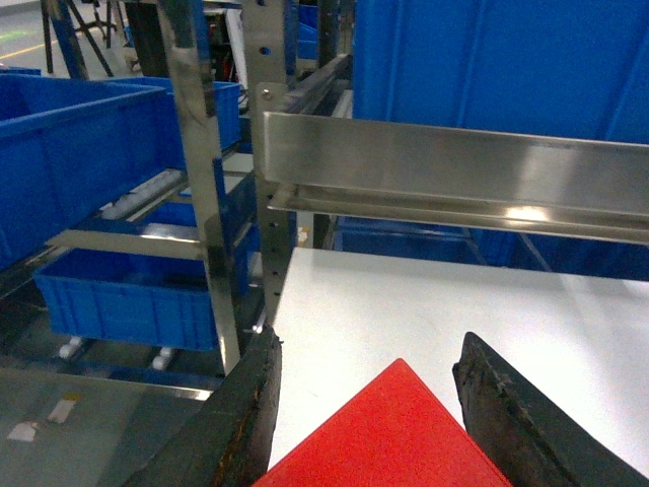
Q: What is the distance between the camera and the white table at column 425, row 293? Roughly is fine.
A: ~470 millimetres
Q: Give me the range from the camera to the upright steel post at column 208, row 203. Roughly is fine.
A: ~584 millimetres
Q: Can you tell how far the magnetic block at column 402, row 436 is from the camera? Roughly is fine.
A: ~67 millimetres
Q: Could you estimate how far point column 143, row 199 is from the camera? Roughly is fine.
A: ~771 millimetres
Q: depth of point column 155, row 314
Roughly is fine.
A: ~918 millimetres
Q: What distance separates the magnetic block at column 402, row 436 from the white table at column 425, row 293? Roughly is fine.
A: ~414 millimetres
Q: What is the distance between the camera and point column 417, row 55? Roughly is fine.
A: ~358 millimetres
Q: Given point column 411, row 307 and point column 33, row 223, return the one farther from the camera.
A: point column 33, row 223
